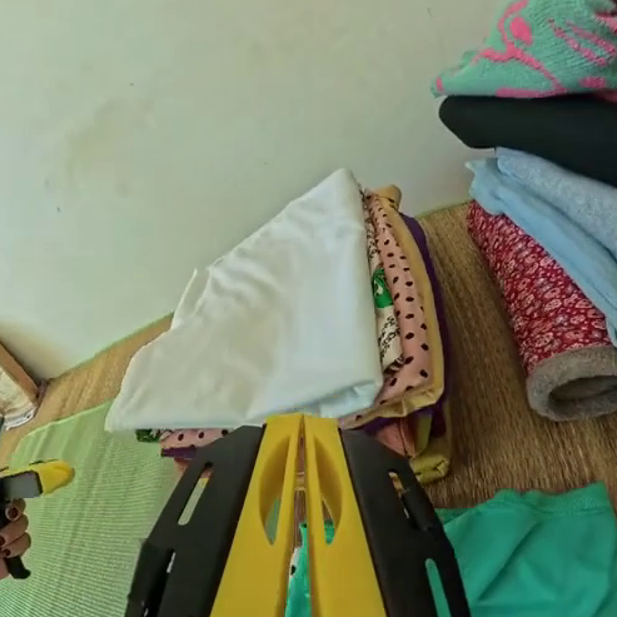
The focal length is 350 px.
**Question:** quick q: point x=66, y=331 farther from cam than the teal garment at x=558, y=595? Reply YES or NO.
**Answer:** YES

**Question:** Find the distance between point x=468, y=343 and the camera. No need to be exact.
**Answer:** approx. 48 cm

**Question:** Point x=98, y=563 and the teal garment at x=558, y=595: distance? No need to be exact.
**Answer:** approx. 79 cm

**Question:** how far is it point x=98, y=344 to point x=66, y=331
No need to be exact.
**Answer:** approx. 12 cm

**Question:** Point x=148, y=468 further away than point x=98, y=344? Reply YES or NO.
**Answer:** NO

